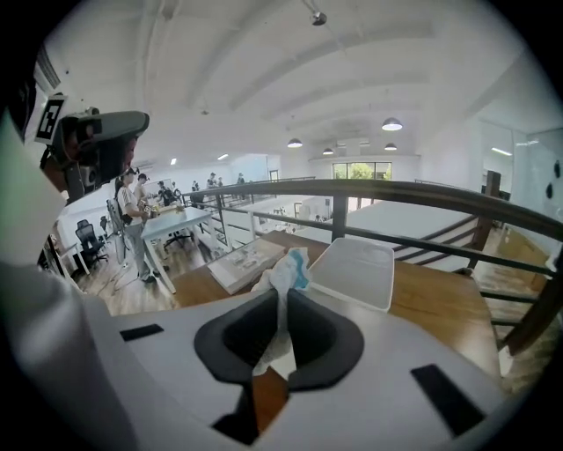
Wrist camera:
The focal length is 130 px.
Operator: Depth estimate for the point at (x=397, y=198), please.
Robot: About 40 cm
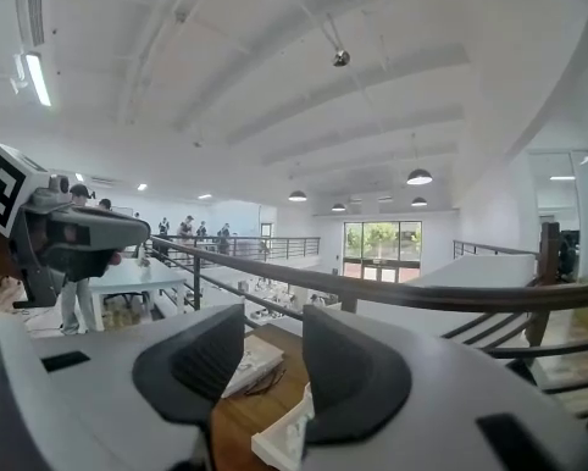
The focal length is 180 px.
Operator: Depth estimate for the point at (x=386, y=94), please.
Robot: About 284 cm
